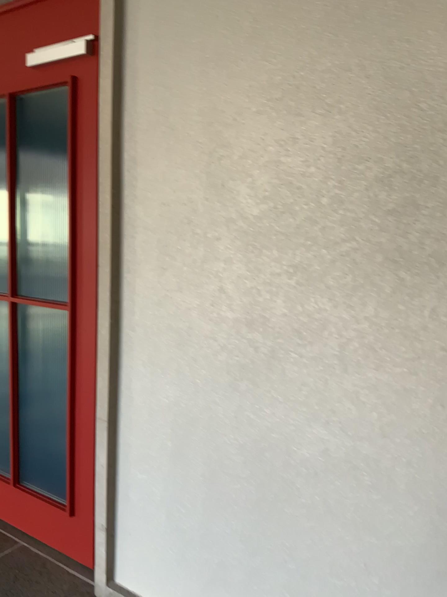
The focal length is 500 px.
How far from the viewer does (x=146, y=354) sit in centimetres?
178

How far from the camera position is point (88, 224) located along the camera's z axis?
6.40 ft

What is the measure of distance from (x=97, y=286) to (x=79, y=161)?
0.49 meters

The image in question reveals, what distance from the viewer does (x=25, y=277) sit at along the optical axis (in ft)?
7.48

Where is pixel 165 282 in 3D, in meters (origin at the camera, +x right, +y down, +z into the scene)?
(-0.20, -0.05, 1.71)

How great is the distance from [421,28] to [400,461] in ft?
3.57

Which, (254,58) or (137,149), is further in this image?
(137,149)

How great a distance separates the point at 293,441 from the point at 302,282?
0.47 meters

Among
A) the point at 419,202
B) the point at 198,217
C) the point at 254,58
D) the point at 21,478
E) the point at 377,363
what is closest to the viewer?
the point at 419,202

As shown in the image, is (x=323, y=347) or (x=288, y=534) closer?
(x=323, y=347)

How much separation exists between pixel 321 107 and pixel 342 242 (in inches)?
14.6

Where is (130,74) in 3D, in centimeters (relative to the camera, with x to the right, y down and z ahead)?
(-32, -76, 171)

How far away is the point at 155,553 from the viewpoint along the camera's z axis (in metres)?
1.82

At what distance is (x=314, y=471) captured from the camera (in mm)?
1454

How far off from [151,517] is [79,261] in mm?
1005

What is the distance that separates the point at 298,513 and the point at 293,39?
136 cm

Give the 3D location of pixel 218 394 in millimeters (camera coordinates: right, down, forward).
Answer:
(-18, 315, 1621)

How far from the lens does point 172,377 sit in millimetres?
1726

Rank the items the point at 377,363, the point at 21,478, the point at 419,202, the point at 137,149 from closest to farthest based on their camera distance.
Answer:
1. the point at 419,202
2. the point at 377,363
3. the point at 137,149
4. the point at 21,478

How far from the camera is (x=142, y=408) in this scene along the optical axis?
1814 mm

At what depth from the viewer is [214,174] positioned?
5.13 ft

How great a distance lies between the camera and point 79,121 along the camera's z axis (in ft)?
6.32

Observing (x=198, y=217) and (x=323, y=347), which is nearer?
(x=323, y=347)
